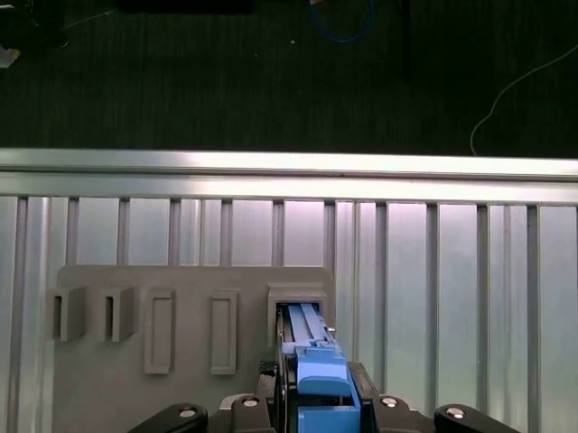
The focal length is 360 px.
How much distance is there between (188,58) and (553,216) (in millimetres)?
1106

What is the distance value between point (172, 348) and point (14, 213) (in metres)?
0.16

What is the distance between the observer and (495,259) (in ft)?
0.91

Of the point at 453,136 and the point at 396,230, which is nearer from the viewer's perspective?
the point at 396,230

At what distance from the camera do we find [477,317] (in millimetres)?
276

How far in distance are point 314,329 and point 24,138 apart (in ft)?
4.20

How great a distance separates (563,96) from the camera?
1140 mm

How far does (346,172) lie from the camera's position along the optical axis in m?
0.28

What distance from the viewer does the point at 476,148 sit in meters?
1.12

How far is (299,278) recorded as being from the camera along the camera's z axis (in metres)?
0.27

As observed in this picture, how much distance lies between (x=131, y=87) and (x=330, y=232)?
1.07 m

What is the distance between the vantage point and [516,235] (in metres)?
0.28

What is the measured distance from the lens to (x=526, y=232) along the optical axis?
280 millimetres

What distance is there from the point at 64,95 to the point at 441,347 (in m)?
1.26

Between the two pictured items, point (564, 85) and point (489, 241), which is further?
point (564, 85)

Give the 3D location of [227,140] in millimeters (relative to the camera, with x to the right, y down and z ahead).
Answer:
(-192, -250, 1104)

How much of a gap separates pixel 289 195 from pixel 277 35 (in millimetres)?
1013

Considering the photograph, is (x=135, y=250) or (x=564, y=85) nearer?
(x=135, y=250)

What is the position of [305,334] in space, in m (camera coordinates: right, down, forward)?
(0.008, 0.054, 0.170)

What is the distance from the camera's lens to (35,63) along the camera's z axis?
1.10 metres

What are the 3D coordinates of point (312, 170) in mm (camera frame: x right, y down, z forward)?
(18, -39, 277)
